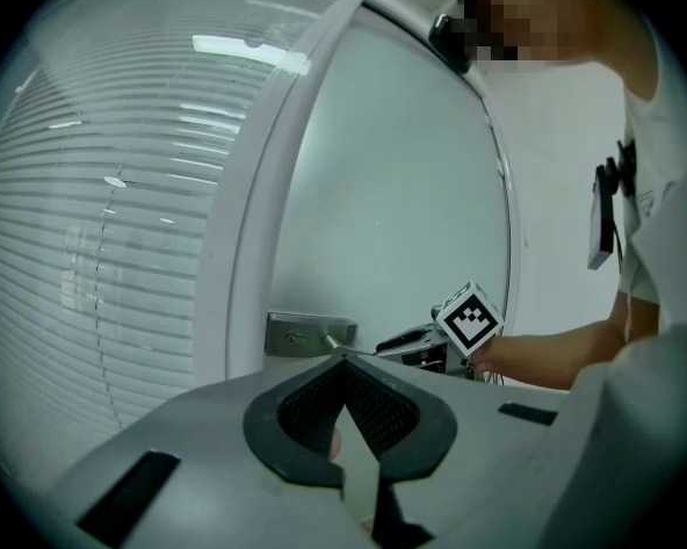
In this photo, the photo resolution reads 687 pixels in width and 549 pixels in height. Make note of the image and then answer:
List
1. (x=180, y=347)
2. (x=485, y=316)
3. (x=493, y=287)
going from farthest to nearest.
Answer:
1. (x=493, y=287)
2. (x=485, y=316)
3. (x=180, y=347)

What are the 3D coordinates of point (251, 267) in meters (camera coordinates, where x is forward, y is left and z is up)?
(0.158, 0.090, 0.007)

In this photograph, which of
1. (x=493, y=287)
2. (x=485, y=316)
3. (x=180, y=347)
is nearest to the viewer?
(x=180, y=347)

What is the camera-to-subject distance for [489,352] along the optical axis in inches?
8.07

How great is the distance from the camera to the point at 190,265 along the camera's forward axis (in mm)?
136

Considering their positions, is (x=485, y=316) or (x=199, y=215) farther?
(x=485, y=316)

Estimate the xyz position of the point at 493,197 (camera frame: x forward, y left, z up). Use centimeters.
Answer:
(52.1, -57.5, 28.9)

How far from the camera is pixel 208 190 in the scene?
0.136 m

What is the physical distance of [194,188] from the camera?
5.14 inches

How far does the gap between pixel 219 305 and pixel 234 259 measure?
47mm

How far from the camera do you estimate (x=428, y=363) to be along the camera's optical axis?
228mm

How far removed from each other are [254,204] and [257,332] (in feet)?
0.432

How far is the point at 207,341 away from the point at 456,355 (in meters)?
0.301

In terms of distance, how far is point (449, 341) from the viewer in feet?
0.696

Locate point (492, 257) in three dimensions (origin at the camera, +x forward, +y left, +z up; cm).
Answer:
(50.6, -51.8, 5.9)

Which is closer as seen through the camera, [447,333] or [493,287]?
[447,333]

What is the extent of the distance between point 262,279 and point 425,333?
0.814ft

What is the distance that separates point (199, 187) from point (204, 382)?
202 mm

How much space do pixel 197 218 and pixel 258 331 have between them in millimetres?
130

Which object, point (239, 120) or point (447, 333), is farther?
point (447, 333)

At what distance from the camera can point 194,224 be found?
0.135 meters

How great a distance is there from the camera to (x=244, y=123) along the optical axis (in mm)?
141

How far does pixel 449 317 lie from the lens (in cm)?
20.7
